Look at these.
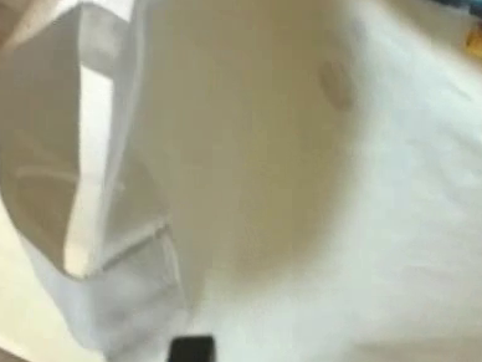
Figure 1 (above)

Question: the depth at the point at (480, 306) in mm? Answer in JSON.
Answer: {"result_mm": 426}

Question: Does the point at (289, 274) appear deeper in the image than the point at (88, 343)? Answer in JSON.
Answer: {"result": true}

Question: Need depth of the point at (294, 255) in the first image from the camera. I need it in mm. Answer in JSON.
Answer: {"result_mm": 416}

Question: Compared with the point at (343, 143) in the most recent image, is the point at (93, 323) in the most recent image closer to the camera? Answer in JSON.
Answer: {"result": true}

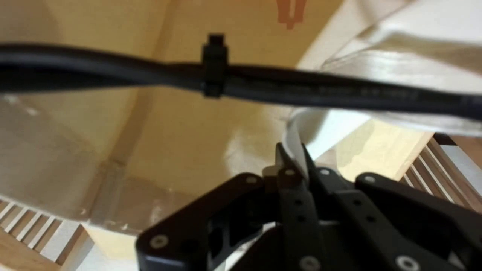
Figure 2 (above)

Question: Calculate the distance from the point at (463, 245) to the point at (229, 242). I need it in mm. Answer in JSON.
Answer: {"result_mm": 80}

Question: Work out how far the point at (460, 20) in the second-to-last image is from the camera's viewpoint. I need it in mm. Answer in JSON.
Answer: {"result_mm": 541}

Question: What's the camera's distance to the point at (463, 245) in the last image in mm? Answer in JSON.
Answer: {"result_mm": 90}

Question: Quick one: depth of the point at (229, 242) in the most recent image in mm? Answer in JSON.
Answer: {"result_mm": 112}

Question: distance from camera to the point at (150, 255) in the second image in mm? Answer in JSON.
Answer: {"result_mm": 80}

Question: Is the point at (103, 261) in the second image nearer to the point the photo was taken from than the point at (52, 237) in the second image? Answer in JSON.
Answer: {"result": false}

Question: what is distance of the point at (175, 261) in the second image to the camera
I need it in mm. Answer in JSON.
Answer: {"result_mm": 83}

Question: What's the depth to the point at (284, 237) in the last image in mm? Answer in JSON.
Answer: {"result_mm": 80}

